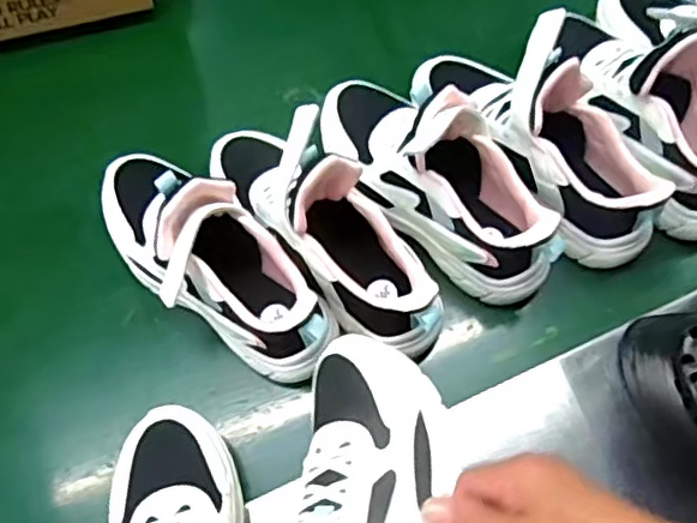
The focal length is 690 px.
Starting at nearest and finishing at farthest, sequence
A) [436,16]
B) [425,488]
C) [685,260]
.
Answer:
[425,488] → [685,260] → [436,16]

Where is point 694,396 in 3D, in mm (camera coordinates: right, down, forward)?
(236, 92, 472)

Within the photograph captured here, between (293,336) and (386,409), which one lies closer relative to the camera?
(386,409)

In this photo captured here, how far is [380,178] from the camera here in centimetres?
63.0

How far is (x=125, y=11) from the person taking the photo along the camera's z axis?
73.3 cm

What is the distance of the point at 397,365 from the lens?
0.509 meters

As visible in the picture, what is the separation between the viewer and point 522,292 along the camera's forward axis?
24.12 inches

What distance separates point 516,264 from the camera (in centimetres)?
58.6

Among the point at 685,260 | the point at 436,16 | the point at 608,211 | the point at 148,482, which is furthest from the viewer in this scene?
the point at 436,16

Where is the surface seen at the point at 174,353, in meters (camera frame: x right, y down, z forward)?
(-0.160, 0.084, 0.632)

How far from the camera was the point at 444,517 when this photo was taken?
1.293 feet

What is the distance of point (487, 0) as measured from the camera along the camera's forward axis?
0.781m

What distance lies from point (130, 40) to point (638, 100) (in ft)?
1.723

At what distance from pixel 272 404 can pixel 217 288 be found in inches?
5.30

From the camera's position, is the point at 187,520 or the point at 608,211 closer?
the point at 187,520

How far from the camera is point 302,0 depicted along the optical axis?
2.550 feet

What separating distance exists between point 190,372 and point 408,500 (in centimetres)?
26.1

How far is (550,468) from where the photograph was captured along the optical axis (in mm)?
385

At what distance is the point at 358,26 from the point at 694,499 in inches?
22.16

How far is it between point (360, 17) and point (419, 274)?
1.155ft

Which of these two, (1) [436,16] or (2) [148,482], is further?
(1) [436,16]

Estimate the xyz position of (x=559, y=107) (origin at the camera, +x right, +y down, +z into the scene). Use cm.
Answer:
(18.9, -13.8, 61.8)

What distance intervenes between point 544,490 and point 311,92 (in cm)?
48.4
